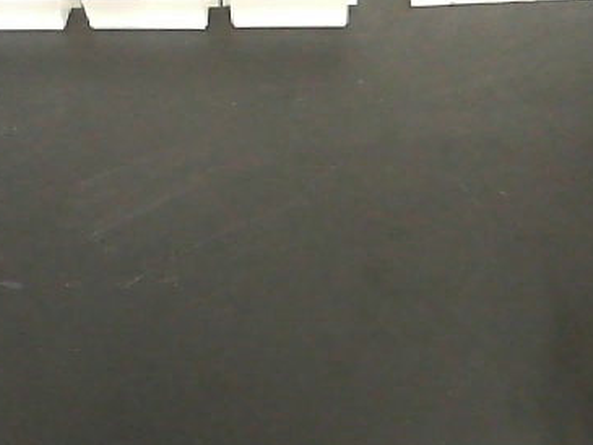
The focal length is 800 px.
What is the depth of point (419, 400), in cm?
59.5
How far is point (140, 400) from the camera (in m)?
0.595
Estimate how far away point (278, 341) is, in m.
0.632
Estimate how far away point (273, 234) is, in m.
0.707
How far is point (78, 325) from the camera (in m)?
0.638
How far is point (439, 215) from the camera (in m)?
0.722
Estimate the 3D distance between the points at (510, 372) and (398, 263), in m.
0.135
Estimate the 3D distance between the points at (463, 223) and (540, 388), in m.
0.174
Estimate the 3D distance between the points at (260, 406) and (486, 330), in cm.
18.8
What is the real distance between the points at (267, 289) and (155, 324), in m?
0.095
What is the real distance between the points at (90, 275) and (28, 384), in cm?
11.0
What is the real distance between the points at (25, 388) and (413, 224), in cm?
34.9
